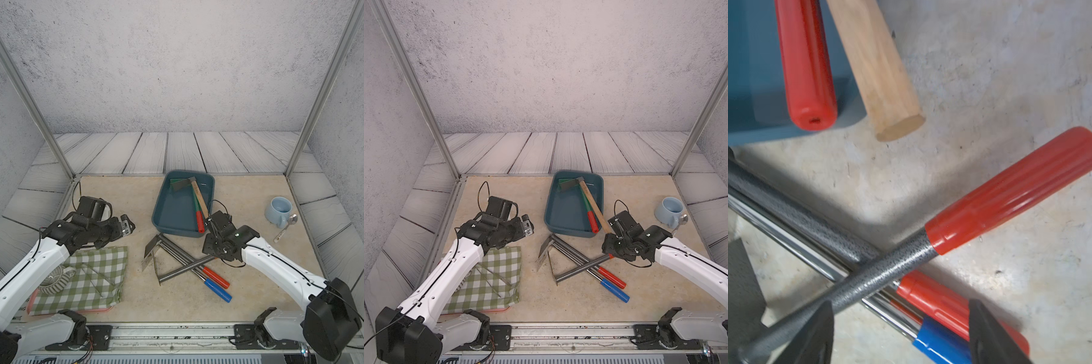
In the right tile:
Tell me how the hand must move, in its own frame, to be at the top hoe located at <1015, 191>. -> Move the gripper 6.4 cm to the right, 2.4 cm up and 5.0 cm forward.
